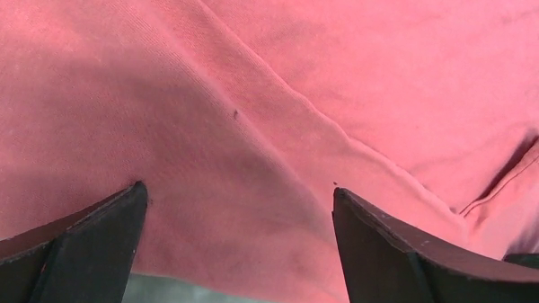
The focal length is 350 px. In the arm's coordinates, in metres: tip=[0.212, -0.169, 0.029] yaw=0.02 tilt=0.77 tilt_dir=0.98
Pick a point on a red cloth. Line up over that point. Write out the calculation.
Red cloth: pixel (242, 73)
Spot straight below the gripper: (224, 184)
Offset right in the image ≈ 0.013 m
Offset up in the image ≈ 0.049 m
Image right, in the arm's axes = (cos(yaw), sin(yaw)) = (cos(0.02), sin(0.02)) = (1.000, 0.020)
Image up, in the arm's axes = (-sin(yaw), cos(yaw)) = (-0.020, 1.000)
Move = offset right * image right + offset up * image up = 0.013 * (1.000, 0.020) + 0.049 * (-0.020, 1.000) = (0.012, 0.049) m
New position = tip + move = (0.212, -0.169) + (0.012, 0.049) = (0.224, -0.120) m
Length of the move = sqrt(0.012^2 + 0.049^2) = 0.050 m
Lined up already (within 0.02 m)? 0.050 >= 0.02, so no
